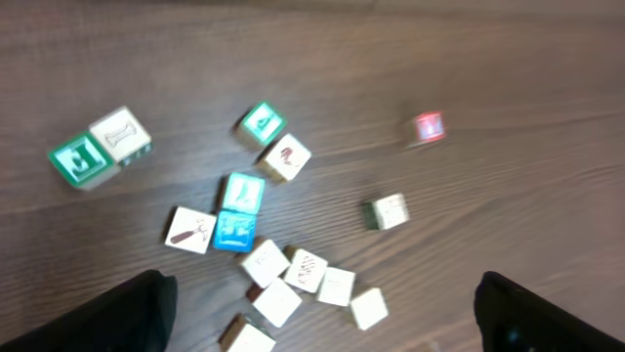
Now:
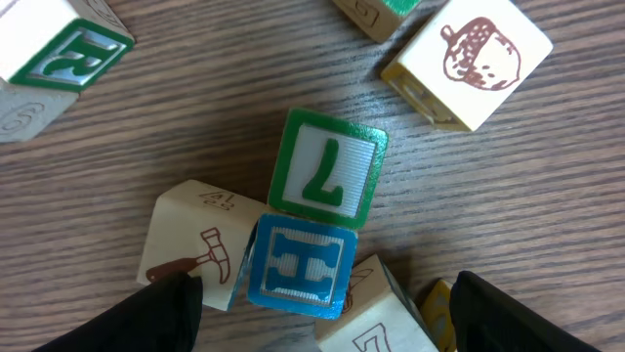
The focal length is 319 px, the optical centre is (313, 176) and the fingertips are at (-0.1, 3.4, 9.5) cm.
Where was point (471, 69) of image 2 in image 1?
[287, 161]
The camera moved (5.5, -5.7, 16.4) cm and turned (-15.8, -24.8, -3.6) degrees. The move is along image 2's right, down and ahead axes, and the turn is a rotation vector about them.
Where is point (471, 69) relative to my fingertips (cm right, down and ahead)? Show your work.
In image 1: (287, 161)
Lens distortion: small
Without the rotation = (287, 161) rotated by (15.8, 24.8, 3.6) degrees = (438, 67)
Shift in x = 438 - 471 = -33 px
Pixels from centre = 438 - 313 = 125 px
Depth = (focal length × move right - pixels from centre × move ahead) / shift = (319 × 5.5 - 125 × 16.4) / (-33) = (1754.5 - 2050) / (-33) = -295.5 / (-33) = 9.0 cm
Right of the camera = (x - centre x) × depth / focal length = (471 - 313) × 9.0 / 319 = 4.5 cm
Down from the camera = (y - centre y) × depth / focal length = (69 - 176) × 9.0 / 319 = -3.0 cm
Offset = (right, down, depth) - fingertips = (4.5, -3.0, 9.0) - (-0.1, 3.4, 9.5) = (4.6, -6.4, -0.5) cm
Between the fingers? no
